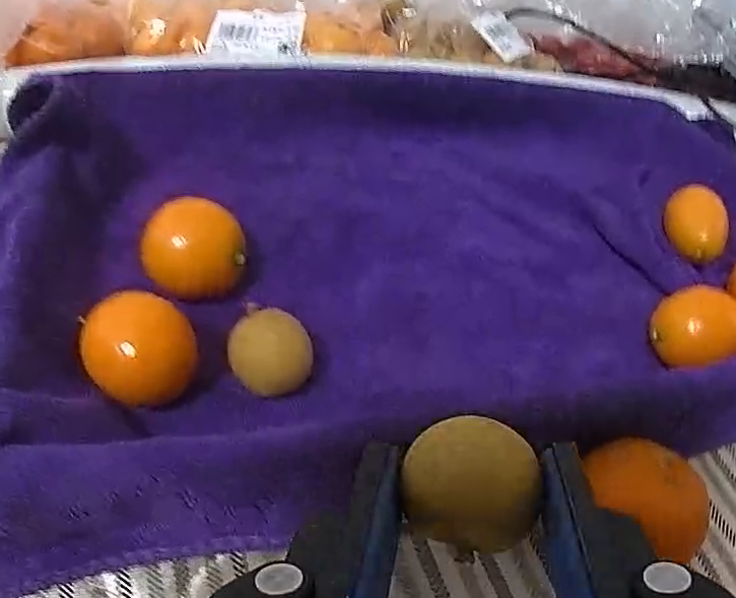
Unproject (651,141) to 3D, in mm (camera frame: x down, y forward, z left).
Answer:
(-91, 321, -159)

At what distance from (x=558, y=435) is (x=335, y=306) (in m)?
0.09

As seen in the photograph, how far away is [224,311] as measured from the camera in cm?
20.3

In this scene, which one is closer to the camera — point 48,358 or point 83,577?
point 83,577

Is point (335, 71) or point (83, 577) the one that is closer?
point (83, 577)

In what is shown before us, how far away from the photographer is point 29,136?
0.20m

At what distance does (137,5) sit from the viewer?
347 millimetres

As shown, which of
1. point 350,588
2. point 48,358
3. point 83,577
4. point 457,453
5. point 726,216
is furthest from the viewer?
point 726,216

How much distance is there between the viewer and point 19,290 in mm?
159

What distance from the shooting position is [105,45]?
0.33 metres

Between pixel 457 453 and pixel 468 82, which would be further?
pixel 468 82

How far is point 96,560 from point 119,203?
150 millimetres

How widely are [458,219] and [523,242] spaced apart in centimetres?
2.9

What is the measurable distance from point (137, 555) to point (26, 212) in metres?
0.11

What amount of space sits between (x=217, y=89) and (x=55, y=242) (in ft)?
0.40

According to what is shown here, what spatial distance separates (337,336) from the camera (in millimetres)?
201

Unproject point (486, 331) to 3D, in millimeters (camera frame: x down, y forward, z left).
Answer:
(11, 212, -41)

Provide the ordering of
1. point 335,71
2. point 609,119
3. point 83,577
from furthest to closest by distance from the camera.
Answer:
point 609,119, point 335,71, point 83,577

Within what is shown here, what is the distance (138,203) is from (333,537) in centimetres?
19.1

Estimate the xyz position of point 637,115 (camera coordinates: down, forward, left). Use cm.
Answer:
(-10.8, 32.6, -15.3)

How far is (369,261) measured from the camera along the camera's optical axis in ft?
0.76

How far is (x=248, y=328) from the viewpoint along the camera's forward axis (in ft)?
0.57

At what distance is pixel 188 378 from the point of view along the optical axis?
169 millimetres
